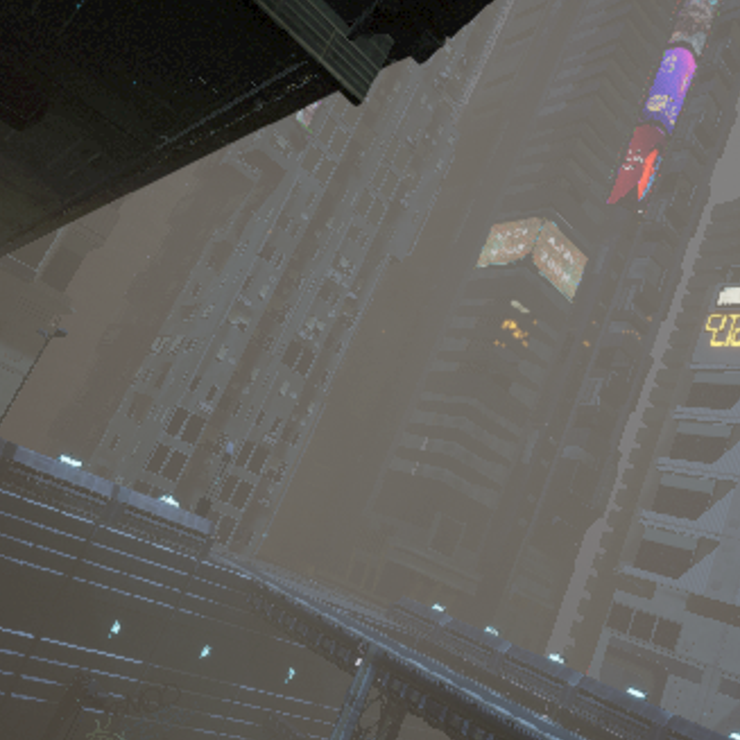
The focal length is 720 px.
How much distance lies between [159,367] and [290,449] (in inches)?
500

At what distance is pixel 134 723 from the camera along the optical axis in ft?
133

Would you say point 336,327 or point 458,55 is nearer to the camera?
point 336,327

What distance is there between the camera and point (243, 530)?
60.9m

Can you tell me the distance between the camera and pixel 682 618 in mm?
62766

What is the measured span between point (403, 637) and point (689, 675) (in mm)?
28507

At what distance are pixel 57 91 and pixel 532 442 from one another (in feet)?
228

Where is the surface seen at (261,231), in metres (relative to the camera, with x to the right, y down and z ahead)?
(-8.30, -10.90, 59.97)

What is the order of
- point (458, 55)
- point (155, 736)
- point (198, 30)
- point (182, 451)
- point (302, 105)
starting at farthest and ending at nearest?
point (458, 55) > point (182, 451) > point (155, 736) > point (302, 105) > point (198, 30)

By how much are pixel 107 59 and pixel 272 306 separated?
168 ft

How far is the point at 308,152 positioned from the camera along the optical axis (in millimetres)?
61836

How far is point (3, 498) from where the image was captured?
1453 inches

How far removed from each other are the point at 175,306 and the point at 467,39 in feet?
124

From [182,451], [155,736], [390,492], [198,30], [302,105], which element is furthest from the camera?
[390,492]

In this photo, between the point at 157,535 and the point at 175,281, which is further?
the point at 175,281

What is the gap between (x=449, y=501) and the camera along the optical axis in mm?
72451

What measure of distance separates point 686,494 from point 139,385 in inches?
2068

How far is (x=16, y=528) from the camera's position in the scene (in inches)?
1466

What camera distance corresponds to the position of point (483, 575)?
240ft

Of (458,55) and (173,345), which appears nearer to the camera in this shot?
(173,345)

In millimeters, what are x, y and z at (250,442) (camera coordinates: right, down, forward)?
(-9257, 5931, 59442)

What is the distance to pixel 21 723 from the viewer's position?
37.6 m

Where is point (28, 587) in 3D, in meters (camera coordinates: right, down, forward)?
(-16.61, 10.85, 37.73)
